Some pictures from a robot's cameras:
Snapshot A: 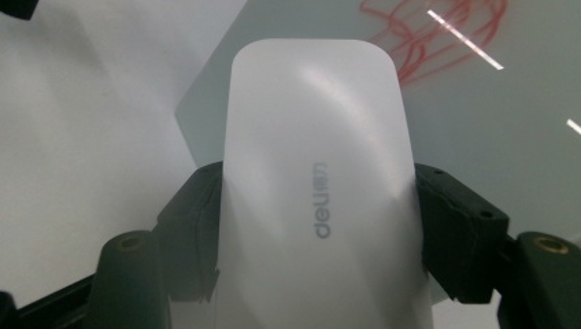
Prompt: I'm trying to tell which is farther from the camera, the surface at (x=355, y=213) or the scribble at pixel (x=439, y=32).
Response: the scribble at pixel (x=439, y=32)

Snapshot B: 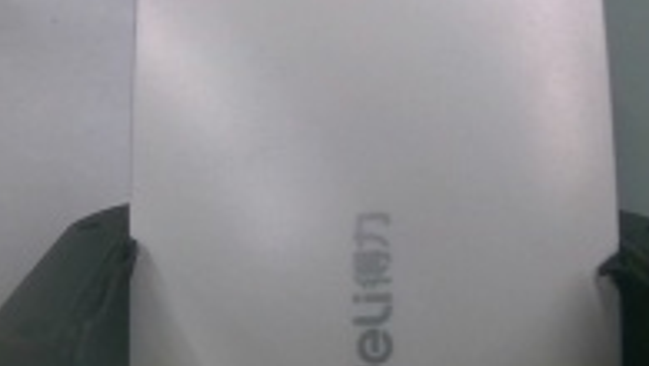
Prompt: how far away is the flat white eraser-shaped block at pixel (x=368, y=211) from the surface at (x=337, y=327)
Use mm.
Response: 14 millimeters

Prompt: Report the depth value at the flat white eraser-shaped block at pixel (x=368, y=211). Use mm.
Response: 88 millimeters

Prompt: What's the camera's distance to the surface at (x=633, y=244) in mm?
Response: 88 millimeters

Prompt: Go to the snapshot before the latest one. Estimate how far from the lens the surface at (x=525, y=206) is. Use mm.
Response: 122 millimeters

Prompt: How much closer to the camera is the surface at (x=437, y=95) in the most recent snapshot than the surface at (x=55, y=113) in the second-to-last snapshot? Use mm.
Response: 128 millimeters

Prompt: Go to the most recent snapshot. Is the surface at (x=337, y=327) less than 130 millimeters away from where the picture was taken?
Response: yep

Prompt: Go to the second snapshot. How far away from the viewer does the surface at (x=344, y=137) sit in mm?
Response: 90 millimeters

